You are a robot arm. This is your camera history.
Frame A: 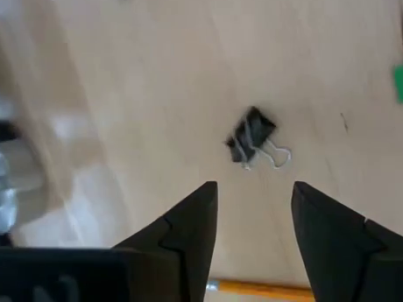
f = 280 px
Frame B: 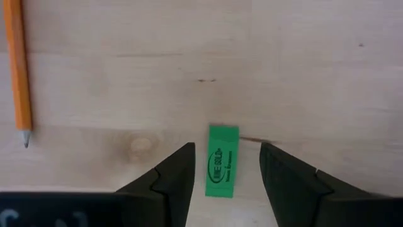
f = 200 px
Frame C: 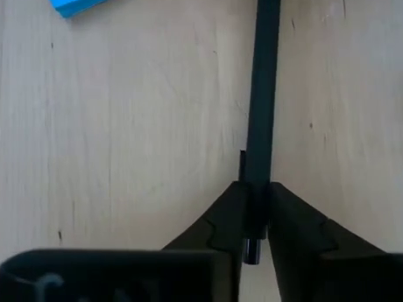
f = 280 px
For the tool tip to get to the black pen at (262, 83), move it 0 cm right, 4 cm up and 1 cm forward.
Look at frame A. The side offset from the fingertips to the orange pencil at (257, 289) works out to 1 cm right.
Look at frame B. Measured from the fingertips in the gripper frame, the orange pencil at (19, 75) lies 13 cm left, 4 cm up and 3 cm forward.
